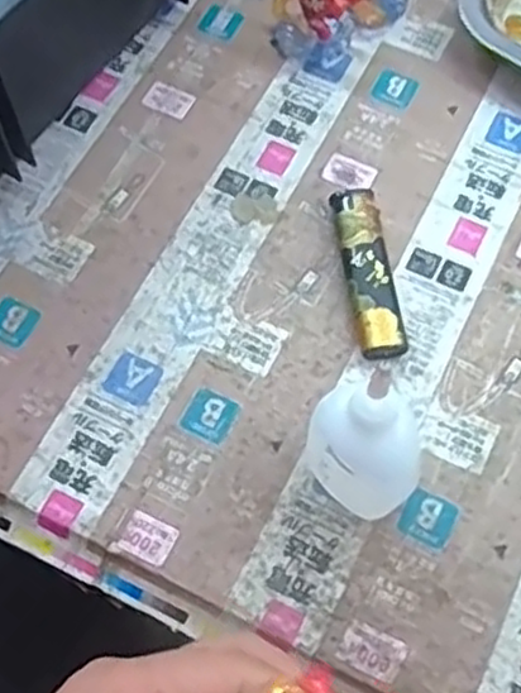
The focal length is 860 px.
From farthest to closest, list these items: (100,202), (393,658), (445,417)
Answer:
(100,202), (445,417), (393,658)

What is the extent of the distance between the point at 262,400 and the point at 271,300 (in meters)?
0.05

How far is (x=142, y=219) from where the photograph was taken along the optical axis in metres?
0.39

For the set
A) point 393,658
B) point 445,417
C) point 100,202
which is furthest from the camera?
point 100,202

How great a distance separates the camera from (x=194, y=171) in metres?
0.41

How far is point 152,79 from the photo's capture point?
42.8 cm

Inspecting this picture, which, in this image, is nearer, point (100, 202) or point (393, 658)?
point (393, 658)

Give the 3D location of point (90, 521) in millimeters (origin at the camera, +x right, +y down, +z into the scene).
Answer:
(-66, 68, 335)

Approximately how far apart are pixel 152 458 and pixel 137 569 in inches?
1.74

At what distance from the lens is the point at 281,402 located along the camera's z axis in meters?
0.35

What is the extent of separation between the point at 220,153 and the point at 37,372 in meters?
0.14

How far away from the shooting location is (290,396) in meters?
0.36

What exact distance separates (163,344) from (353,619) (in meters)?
0.14

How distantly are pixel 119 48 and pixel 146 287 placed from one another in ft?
0.42

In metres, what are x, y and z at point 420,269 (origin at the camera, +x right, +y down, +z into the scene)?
(0.071, -0.034, 0.383)

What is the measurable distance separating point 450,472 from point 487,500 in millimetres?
18

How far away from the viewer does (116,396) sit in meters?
0.36

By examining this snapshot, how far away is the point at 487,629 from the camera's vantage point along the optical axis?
31.4 centimetres

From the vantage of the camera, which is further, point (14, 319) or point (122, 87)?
point (122, 87)

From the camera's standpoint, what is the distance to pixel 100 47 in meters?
0.41

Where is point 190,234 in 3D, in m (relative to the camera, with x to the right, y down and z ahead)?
(-0.031, -0.050, 0.390)

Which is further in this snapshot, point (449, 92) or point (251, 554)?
point (449, 92)

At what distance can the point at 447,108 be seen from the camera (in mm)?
420
